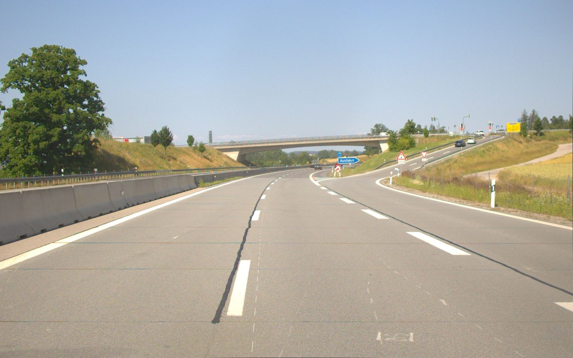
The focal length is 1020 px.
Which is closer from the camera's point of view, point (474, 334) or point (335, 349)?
point (335, 349)

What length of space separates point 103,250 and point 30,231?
471 cm

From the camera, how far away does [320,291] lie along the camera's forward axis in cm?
1226

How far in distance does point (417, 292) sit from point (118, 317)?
3830 millimetres

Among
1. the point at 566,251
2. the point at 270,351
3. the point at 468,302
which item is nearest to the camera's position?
the point at 270,351

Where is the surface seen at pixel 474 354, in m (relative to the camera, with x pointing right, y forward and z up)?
(1.55, 8.32, -1.45)

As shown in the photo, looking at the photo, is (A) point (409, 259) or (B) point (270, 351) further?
(A) point (409, 259)

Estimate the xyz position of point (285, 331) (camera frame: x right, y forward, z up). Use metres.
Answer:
(0.01, 9.41, -1.42)

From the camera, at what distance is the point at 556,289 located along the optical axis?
12.6m

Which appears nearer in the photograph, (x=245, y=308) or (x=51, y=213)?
(x=245, y=308)

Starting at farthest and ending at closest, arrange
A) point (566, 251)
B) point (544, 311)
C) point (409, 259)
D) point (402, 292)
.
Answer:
point (566, 251), point (409, 259), point (402, 292), point (544, 311)

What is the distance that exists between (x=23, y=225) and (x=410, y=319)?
13.3m

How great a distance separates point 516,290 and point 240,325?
441 cm

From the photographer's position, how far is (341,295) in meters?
11.9

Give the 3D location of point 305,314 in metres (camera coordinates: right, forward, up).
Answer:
(0.21, 10.33, -1.40)

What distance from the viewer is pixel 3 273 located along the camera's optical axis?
46.4 feet

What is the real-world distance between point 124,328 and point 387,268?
6331mm

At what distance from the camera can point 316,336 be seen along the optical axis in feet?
29.6

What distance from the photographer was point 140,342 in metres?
8.68

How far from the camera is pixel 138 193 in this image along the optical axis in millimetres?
39196

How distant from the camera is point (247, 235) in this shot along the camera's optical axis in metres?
21.7

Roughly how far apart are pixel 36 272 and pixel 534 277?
6889mm

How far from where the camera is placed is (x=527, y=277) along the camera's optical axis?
45.9 feet
